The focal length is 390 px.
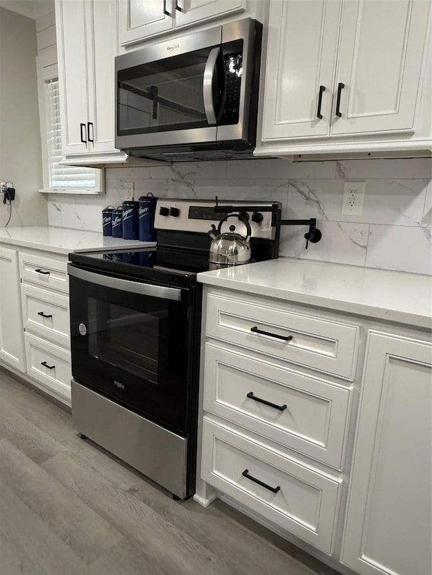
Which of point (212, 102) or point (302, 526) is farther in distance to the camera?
point (212, 102)

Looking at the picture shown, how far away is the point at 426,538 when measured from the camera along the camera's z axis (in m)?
1.03

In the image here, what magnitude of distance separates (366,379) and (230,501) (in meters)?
0.86

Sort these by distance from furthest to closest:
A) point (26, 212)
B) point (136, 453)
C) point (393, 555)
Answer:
point (26, 212) → point (136, 453) → point (393, 555)

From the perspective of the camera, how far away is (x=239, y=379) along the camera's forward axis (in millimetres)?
1358

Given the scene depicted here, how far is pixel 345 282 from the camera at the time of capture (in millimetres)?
1315

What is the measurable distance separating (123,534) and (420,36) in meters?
1.91

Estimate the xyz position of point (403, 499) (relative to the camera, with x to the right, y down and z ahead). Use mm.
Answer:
(506, 573, 1057)

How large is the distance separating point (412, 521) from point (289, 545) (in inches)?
20.6

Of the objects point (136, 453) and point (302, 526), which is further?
point (136, 453)

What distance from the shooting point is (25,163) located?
3.04 meters

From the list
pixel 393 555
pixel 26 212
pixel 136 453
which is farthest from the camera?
pixel 26 212

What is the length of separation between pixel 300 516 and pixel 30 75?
333cm

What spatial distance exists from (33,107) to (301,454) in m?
3.10

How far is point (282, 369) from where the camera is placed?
1.24 m

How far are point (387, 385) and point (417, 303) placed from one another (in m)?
0.24

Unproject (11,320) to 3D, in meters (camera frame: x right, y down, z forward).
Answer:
(-1.27, 0.21, 2.43)

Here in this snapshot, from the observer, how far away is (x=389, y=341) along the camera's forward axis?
102cm

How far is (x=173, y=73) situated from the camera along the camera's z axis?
5.53 ft

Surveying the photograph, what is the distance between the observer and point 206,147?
1684 mm

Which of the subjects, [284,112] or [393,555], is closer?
[393,555]

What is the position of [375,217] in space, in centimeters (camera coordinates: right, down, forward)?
(65, -29, 159)

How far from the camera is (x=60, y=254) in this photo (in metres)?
1.95
